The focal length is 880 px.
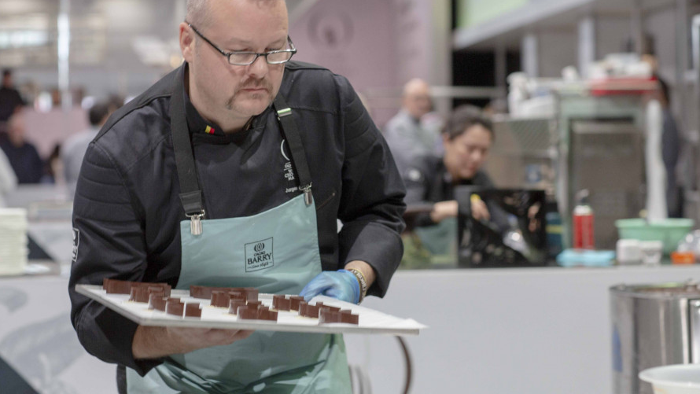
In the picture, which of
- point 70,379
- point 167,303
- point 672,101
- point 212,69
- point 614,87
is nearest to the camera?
point 167,303

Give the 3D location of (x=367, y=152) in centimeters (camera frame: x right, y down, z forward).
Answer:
(4, -9, 180)

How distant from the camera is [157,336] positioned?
4.81 feet

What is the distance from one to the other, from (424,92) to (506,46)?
5.13 metres

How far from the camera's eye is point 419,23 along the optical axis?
38.1 ft

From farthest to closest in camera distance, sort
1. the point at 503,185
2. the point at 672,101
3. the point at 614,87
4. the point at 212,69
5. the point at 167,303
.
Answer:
the point at 672,101
the point at 503,185
the point at 614,87
the point at 212,69
the point at 167,303

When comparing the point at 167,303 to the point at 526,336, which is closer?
the point at 167,303

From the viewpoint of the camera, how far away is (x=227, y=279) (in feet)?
5.29

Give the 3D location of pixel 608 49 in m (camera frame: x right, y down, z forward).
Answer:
(2.44, -1.39, 8.34)

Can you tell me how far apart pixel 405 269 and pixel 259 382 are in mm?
1681

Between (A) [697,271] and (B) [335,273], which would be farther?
(A) [697,271]

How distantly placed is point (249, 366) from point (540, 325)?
191cm

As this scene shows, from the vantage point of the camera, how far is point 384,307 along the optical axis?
3.22 metres

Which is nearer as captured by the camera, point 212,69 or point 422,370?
point 212,69

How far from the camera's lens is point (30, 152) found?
26.2ft

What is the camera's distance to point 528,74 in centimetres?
1019

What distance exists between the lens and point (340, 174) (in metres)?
1.78

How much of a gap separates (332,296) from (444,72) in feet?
32.5

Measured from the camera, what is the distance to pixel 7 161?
25.7 ft

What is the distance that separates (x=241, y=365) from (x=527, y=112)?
10.9 ft

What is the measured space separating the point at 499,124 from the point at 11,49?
569 cm

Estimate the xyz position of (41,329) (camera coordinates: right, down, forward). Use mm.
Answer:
(-1077, 461, 3072)

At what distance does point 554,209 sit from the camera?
3.63 m
